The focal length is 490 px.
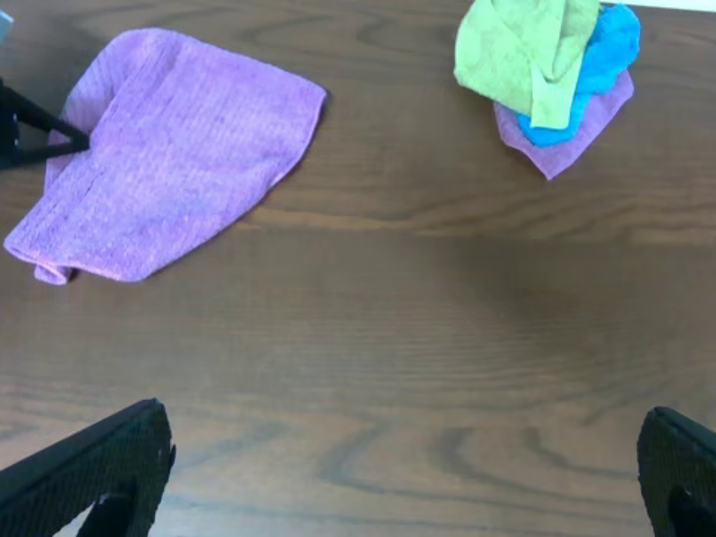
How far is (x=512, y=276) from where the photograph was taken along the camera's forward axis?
0.46 meters

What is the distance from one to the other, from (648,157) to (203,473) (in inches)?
21.33

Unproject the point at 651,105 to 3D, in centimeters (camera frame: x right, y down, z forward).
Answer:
(34.6, -19.3, 53.9)

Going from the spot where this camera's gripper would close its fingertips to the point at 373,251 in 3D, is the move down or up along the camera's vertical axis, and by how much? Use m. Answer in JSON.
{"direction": "up", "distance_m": 0.051}

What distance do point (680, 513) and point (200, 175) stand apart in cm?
47.3

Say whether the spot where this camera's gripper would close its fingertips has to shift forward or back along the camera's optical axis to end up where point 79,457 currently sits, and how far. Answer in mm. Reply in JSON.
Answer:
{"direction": "back", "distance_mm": 20}

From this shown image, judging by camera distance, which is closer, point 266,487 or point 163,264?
point 266,487

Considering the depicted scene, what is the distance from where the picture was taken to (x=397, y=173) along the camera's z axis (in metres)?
0.50

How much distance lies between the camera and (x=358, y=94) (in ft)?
1.75

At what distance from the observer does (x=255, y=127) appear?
1.666ft

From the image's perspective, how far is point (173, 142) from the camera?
49.8 centimetres

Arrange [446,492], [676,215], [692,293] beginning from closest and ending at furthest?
[446,492] → [692,293] → [676,215]

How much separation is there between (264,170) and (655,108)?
0.45 meters

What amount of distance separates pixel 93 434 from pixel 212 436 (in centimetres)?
34.7

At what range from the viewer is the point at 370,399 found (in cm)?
41.3

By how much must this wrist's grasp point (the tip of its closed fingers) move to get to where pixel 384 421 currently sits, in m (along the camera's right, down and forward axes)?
(0.015, 0.094, 0.312)

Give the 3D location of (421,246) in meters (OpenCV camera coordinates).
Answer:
(0.062, -0.021, 0.466)

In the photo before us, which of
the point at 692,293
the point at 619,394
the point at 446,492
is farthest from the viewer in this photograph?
the point at 692,293

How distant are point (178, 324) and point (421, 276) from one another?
0.723ft

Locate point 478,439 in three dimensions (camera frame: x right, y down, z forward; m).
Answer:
(0.102, 0.144, 0.401)

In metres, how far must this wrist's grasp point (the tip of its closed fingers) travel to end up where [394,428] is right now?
0.33

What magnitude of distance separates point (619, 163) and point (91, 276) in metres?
0.54

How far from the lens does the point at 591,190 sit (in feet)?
1.62

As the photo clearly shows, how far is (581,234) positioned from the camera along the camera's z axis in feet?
1.55

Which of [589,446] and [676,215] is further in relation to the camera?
[676,215]

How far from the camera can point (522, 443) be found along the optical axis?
0.40m

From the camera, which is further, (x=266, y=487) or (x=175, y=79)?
(x=175, y=79)
